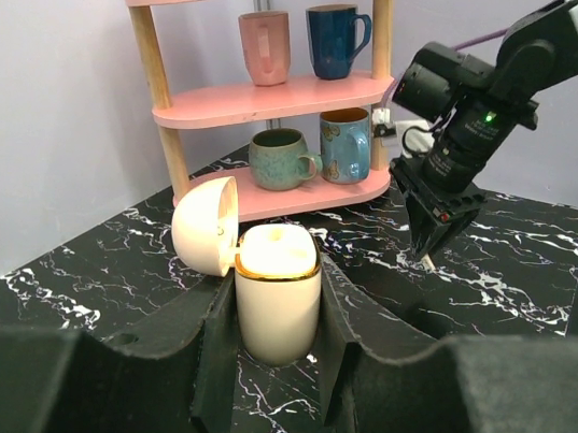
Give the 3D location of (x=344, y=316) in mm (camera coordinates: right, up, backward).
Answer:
(12, -21, -89)

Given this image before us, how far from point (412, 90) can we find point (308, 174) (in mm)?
329

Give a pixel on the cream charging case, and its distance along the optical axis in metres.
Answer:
(276, 261), 0.105 metres

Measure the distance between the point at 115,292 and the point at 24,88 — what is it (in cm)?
32.3

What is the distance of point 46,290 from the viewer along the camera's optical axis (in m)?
0.599

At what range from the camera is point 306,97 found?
0.645 metres

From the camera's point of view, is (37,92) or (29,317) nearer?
(29,317)

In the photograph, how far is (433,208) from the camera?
0.462m

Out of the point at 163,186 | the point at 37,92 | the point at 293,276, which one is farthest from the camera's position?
the point at 163,186

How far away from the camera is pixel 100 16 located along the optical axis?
64.9 centimetres

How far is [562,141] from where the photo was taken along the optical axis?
0.696 meters

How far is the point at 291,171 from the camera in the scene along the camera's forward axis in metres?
0.709

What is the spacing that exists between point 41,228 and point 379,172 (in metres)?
0.582

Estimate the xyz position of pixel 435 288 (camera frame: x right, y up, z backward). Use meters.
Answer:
(0.189, -0.093, -0.544)

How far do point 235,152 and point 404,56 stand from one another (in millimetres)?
425

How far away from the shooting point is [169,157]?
0.690 m

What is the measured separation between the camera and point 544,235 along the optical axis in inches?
24.42

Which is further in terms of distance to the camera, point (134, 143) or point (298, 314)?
point (134, 143)
